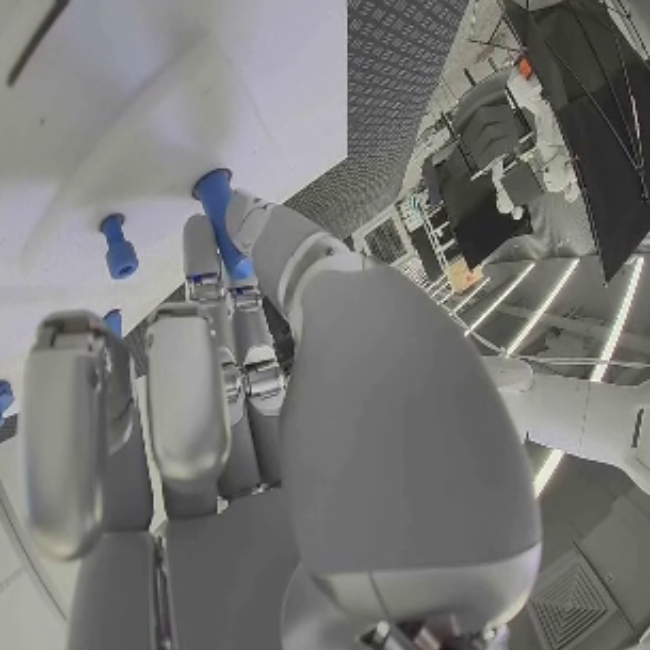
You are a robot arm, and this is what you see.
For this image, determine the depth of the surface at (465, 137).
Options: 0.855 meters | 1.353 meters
1.353 meters

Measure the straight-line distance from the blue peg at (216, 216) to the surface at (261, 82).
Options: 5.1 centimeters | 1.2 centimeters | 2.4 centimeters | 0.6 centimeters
5.1 centimeters

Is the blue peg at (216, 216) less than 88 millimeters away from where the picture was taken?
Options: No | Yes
No

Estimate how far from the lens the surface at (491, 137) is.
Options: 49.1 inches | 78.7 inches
49.1 inches

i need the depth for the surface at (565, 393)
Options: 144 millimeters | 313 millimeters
313 millimeters

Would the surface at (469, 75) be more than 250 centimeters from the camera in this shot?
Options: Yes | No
No

